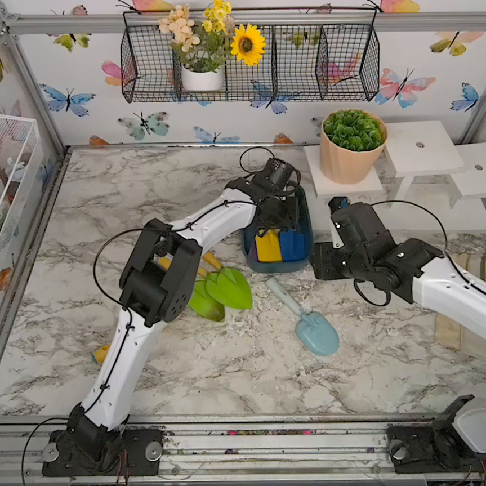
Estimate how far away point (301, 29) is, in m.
0.950
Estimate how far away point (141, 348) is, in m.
0.616
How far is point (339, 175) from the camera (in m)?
0.911
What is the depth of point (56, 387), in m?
0.826
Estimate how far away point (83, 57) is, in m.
1.027
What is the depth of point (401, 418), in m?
0.807
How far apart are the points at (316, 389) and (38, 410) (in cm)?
53.1
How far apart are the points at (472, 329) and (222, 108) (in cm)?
84.7
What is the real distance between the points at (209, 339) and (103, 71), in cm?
70.2
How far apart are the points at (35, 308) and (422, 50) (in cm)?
108.2
